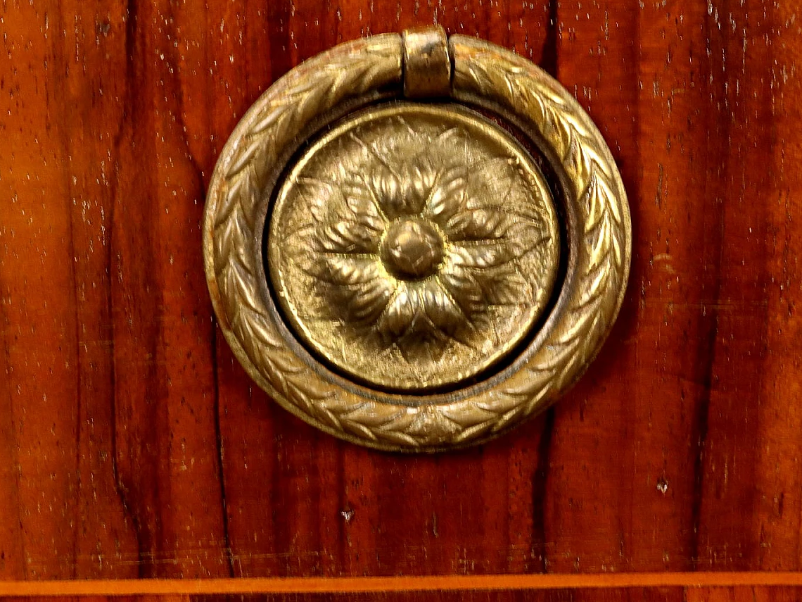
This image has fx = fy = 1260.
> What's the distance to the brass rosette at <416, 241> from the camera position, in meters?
I'd estimate 0.175 m.
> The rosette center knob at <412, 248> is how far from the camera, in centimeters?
About 17.5 cm.
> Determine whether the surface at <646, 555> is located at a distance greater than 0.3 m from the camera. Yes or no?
No
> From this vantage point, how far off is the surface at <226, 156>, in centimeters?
The camera is 17.6 cm from the surface at <226, 156>.
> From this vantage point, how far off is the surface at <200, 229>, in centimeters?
Depth: 18.0 cm.
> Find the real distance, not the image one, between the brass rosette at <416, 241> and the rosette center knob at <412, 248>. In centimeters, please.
Close to 0.1 cm.
